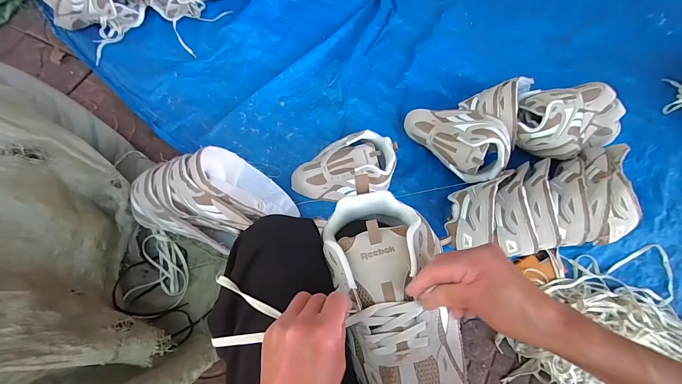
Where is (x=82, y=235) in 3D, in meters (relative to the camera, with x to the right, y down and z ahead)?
(-0.449, 0.076, 0.555)

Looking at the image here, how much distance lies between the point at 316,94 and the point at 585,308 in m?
0.786

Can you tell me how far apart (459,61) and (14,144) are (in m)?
1.004

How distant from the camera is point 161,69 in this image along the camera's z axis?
84.9cm

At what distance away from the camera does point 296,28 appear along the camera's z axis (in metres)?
0.934

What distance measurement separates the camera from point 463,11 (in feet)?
3.232

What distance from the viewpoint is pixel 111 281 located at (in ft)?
1.947

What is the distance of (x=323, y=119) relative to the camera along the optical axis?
0.839 metres

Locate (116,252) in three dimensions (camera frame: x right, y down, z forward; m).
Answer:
(-0.430, 0.115, 0.610)

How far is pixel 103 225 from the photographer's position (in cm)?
59.1

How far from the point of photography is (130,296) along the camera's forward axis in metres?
0.637

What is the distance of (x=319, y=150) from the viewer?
2.631ft

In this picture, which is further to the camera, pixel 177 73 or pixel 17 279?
pixel 177 73

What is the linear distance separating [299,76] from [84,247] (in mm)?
615

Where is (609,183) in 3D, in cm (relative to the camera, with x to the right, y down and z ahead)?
(52.5, -1.6, 62.3)

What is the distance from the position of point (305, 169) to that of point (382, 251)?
1.516 feet

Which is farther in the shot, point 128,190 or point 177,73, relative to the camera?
point 177,73

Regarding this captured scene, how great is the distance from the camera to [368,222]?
321 mm

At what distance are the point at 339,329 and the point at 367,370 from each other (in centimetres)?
10.0

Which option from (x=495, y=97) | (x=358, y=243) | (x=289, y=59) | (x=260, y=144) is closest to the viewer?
(x=358, y=243)

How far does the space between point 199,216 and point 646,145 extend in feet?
3.612

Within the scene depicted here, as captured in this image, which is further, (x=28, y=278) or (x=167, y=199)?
(x=167, y=199)

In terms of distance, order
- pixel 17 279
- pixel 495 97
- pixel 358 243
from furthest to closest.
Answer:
pixel 495 97
pixel 17 279
pixel 358 243
